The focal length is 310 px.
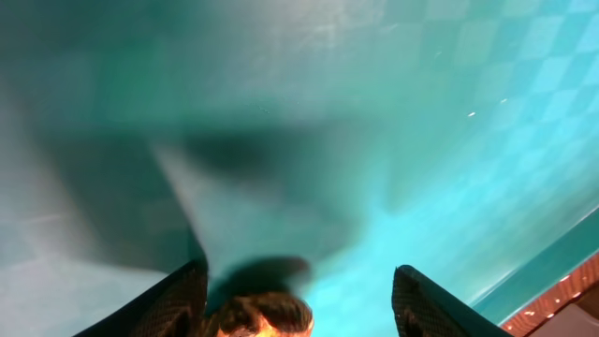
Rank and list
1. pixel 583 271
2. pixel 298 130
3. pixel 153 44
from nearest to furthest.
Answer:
1. pixel 153 44
2. pixel 298 130
3. pixel 583 271

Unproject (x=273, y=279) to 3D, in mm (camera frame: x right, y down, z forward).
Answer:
(-10, 40, 110)

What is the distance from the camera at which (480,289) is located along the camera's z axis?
0.187m

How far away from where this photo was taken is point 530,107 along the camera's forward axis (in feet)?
0.352

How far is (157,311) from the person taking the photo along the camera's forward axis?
66 millimetres

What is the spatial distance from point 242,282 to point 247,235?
0.022 m

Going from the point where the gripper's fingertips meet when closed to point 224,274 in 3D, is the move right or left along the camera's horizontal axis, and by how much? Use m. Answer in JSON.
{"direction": "left", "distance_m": 0.024}

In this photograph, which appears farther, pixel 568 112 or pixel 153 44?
pixel 568 112

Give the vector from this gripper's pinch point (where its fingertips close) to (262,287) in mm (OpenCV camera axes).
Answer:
(-13, 9, 15)

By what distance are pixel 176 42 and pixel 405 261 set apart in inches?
4.87

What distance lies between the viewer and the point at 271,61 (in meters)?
0.068

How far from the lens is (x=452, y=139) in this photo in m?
0.102

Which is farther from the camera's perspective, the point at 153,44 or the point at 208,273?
the point at 208,273

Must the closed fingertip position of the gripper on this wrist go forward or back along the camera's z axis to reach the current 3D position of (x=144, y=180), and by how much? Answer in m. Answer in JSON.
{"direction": "back", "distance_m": 0.022}

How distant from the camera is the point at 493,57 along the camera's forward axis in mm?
89

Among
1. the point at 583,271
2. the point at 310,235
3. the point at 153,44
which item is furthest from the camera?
the point at 583,271

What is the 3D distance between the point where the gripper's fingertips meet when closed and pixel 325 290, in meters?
0.036

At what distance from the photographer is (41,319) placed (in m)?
0.086

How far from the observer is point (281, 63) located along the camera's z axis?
6.9 centimetres

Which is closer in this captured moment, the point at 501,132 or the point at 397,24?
the point at 397,24

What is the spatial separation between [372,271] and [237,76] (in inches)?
3.93

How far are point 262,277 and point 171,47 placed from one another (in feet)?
0.260

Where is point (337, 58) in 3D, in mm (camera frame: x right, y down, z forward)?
(9, -26, 73)

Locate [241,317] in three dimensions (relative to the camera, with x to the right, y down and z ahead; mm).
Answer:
(-20, 49, 100)

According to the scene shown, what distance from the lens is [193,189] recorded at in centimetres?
7.9

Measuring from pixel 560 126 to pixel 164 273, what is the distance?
15.6cm

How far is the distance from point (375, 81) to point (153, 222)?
6.9 centimetres
